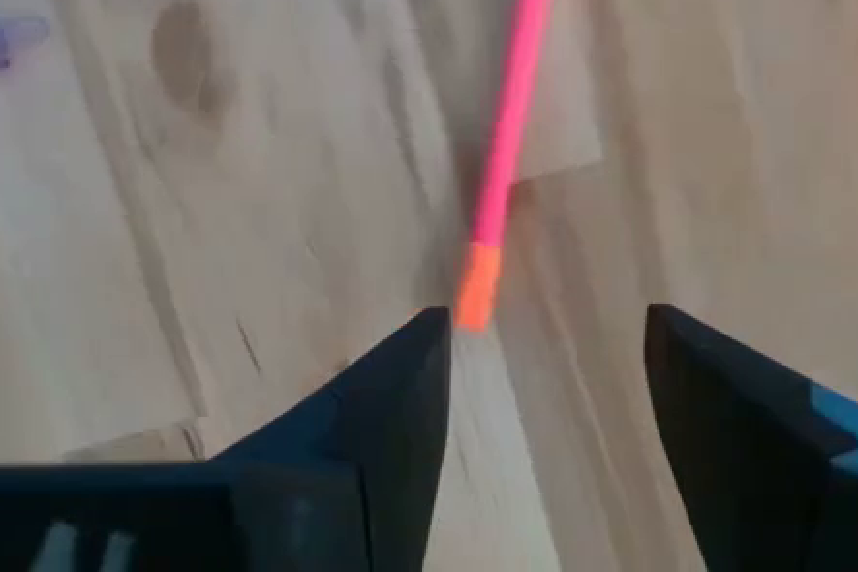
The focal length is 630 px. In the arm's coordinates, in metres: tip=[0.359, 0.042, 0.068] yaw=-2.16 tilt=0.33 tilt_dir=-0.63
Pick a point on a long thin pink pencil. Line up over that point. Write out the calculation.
Long thin pink pencil: pixel (477, 291)
Spot straight below the gripper: (529, 280)
Error right in the picture ~ -0.015 m
Error up in the picture ~ -0.003 m
Picture right, in the arm's axes = (cos(yaw), sin(yaw)) = (cos(-2.16), sin(-2.16)) = (-0.556, -0.831)
Picture up, in the arm's axes = (-sin(yaw), cos(yaw)) = (0.831, -0.556)
Move = error right * picture right + error up * picture up = -0.015 * (-0.556, -0.831) + (-0.003) * (0.831, -0.556) = (0.006, 0.014) m
Goal = tip + move = (0.359, 0.042) + (0.006, 0.014) = (0.365, 0.056) m
Distance to move = sqrt(0.006**2 + 0.014**2) = 0.015 m
Lined up before the move (within 0.02 m)? 0.015 < 0.02, so yes
